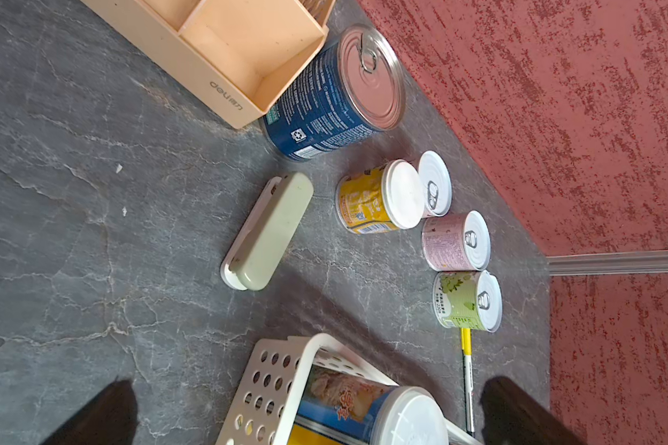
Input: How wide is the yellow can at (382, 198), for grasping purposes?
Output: roughly 6.2 cm
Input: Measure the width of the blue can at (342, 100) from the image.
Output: roughly 7.4 cm
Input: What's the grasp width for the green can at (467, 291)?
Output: roughly 9.6 cm
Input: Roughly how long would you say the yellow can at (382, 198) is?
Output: roughly 9.4 cm
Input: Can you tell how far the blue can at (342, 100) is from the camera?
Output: roughly 27.5 cm
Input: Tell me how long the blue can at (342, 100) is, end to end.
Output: roughly 13.1 cm
